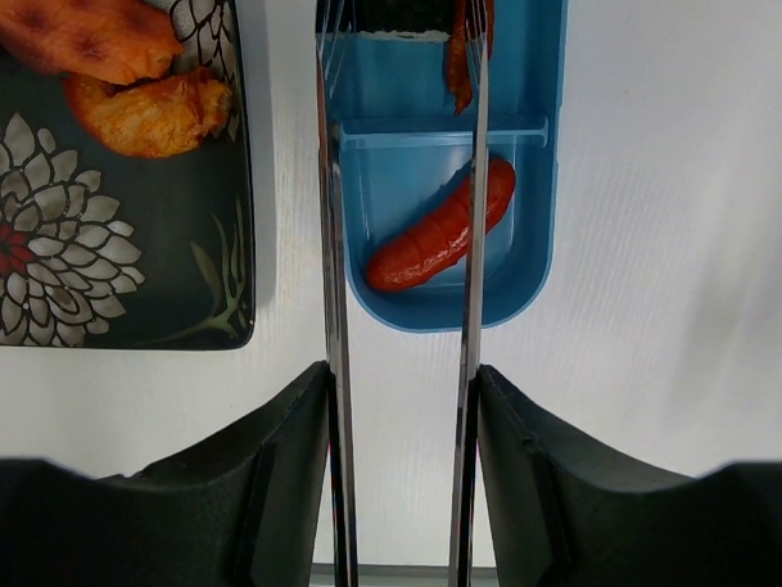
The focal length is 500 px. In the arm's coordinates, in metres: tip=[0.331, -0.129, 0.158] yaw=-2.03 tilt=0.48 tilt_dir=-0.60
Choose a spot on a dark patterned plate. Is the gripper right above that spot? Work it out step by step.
Dark patterned plate: at (116, 283)
Going straight down, the gripper lands at: (392, 261)
Error right in the picture ≈ -0.153 m
Error up in the picture ≈ -0.018 m
Picture right, in the arm's axes = (cos(yaw), sin(yaw)) = (cos(-2.03), sin(-2.03)) = (-0.443, -0.896)
Picture up, in the arm's axes = (-sin(yaw), cos(yaw)) = (0.896, -0.443)
Move = error right * picture right + error up * picture up = -0.153 * (-0.443, -0.896) + (-0.018) * (0.896, -0.443) = (0.052, 0.145) m
Goal = tip + move = (0.331, -0.129) + (0.052, 0.145) = (0.383, 0.016) m
Length of the move = sqrt(0.052^2 + 0.145^2) = 0.154 m
Lined up (within 0.02 m)? 0.154 >= 0.02, so no
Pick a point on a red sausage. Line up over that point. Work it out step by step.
Red sausage: at (443, 238)
Going straight down, the gripper lands at: (392, 261)
Error right in the picture ≈ 0.025 m
Error up in the picture ≈ 0.012 m
Picture right, in the arm's axes = (cos(yaw), sin(yaw)) = (cos(-2.03), sin(-2.03)) = (-0.443, -0.896)
Picture up, in the arm's axes = (-sin(yaw), cos(yaw)) = (0.896, -0.443)
Move = error right * picture right + error up * picture up = 0.025 * (-0.443, -0.896) + 0.012 * (0.896, -0.443) = (0.000, -0.028) m
Goal = tip + move = (0.331, -0.129) + (0.000, -0.028) = (0.331, -0.157) m
Length of the move = sqrt(0.000^2 + (-0.028)^2) = 0.028 m
Lined up before the move (within 0.02 m)? 0.028 >= 0.02, so no
